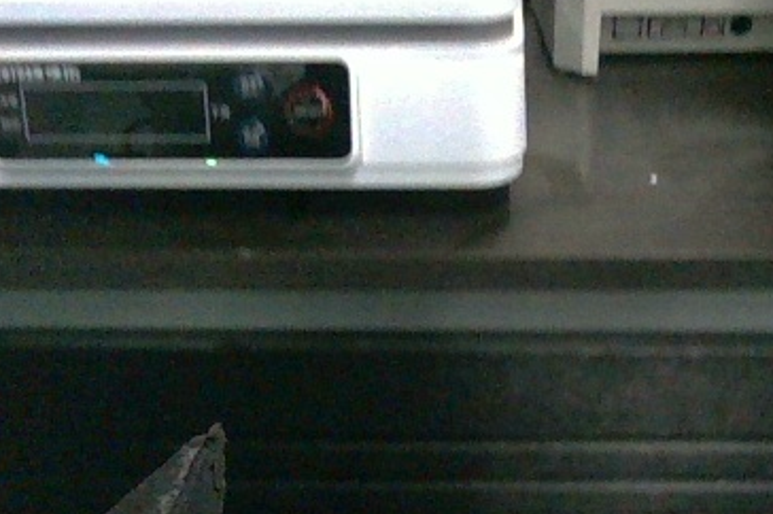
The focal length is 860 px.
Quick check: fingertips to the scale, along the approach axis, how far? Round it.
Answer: 9in
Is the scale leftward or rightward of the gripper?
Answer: left
